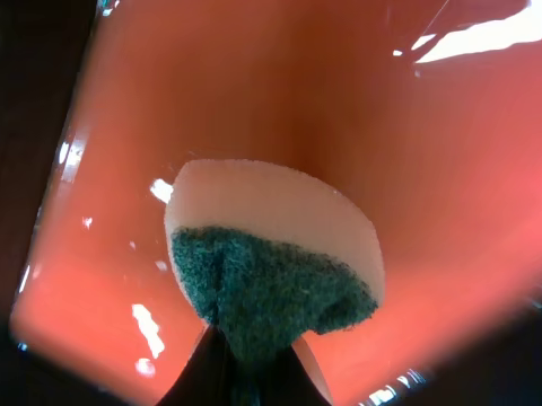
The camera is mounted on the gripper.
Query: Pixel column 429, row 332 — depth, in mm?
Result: About 149 mm.
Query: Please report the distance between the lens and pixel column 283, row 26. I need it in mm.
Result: 104 mm from the camera.
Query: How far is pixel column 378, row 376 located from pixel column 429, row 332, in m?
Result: Estimated: 0.034 m.
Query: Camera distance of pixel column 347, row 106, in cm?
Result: Maybe 11.2 cm.
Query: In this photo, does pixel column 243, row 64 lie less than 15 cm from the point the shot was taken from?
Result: Yes
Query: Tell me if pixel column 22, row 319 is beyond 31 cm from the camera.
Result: No
